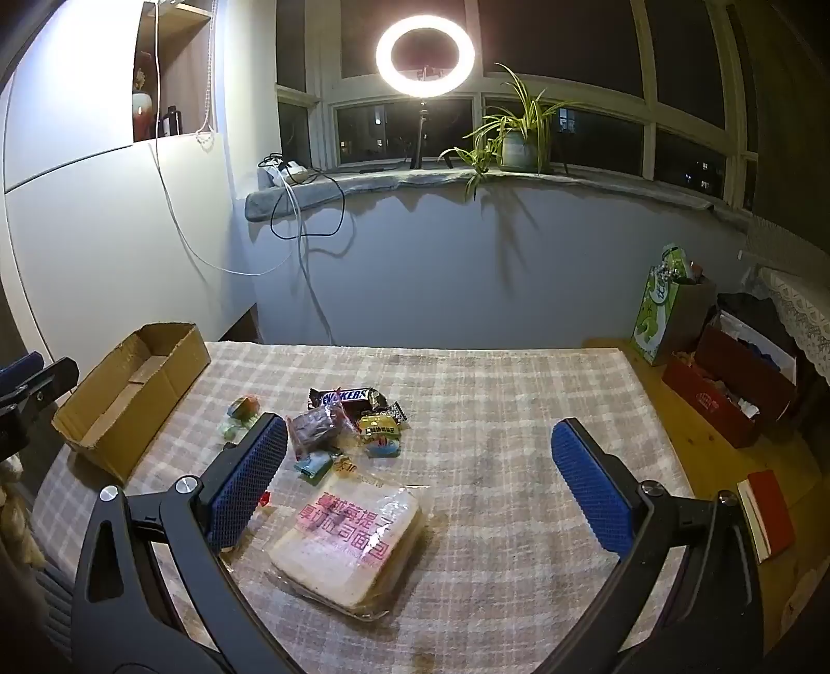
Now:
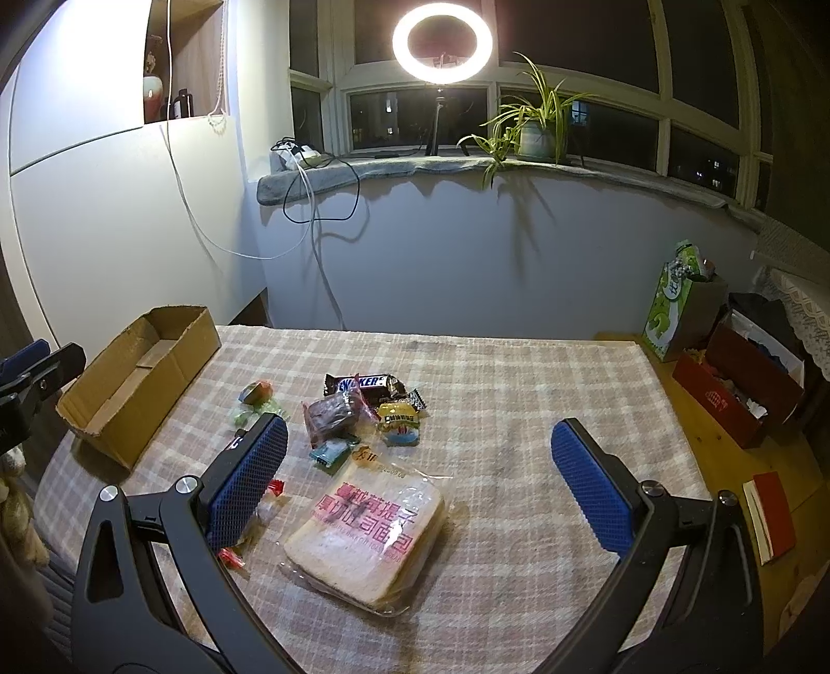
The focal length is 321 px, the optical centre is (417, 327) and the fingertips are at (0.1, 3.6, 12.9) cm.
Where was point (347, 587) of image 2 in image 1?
[327, 591]
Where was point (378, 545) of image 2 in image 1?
[356, 552]
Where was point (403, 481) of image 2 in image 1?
[381, 491]
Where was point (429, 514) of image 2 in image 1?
[406, 522]
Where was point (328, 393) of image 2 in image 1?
[312, 406]
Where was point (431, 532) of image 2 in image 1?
[409, 539]
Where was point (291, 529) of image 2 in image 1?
[276, 537]
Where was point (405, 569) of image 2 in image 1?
[384, 574]
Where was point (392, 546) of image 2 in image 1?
[369, 552]
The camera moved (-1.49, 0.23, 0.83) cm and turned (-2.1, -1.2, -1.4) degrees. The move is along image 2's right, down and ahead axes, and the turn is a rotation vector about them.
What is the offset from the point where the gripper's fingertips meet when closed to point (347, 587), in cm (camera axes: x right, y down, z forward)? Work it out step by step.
Same point in image 1: (327, 591)
Lens distortion: too large to triangulate
Estimated depth ≈ 14.2 cm
Right of the camera ≈ -4.2 cm
Down from the camera ≈ 15.6 cm
From the fingertips = (right, down, depth) − fingertips = (-4.2, 15.6, 14.2) − (0.1, 3.6, 12.9) = (-4.3, 12.0, 1.3) cm
Between the fingers? no
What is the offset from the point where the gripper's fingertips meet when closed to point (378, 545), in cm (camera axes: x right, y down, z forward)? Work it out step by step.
Same point in image 1: (356, 552)
Lens distortion: too large to triangulate
Estimated depth ≈ 16.3 cm
Right of the camera ≈ -2.4 cm
Down from the camera ≈ 13.5 cm
From the fingertips = (right, down, depth) − fingertips = (-2.4, 13.5, 16.3) − (0.1, 3.6, 12.9) = (-2.5, 9.9, 3.4) cm
Between the fingers? no
